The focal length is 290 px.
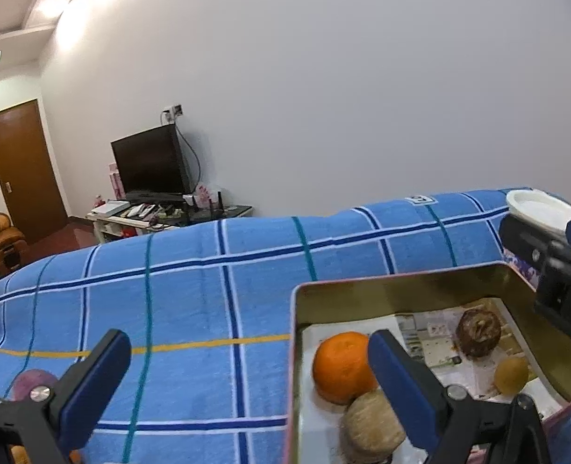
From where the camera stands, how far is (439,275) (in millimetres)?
207

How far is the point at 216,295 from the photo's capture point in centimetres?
24.8

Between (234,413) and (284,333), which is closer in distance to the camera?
(234,413)

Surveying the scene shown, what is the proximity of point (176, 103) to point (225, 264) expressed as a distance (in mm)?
1666

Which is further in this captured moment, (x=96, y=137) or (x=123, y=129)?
(x=96, y=137)

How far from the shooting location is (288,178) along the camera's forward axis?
141.3cm

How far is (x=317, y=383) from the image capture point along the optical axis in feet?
0.53

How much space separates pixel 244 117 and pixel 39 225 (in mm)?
3705

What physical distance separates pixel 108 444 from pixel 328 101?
1287 millimetres

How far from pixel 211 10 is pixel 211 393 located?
1.69m

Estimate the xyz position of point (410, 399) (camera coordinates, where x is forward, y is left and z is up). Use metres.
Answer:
(0.072, -0.041, -0.051)

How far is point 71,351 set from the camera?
0.665ft

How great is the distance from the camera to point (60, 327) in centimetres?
21.7

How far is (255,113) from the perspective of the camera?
1.34 meters

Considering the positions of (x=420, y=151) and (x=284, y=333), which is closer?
(x=284, y=333)

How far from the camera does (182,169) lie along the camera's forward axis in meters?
1.57

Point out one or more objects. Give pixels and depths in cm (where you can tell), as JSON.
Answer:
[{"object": "tin box", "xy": [434, 282], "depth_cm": 21.0}, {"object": "pale rough fruit", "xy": [373, 427], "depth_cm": 11.1}, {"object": "blue checked cloth", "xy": [186, 287], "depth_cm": 24.9}, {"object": "small yellow-brown fruit", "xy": [511, 373]}, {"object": "dark brown fruit", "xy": [478, 333], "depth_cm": 16.8}]

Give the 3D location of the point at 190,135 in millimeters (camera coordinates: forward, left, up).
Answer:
(1613, 566, 599)
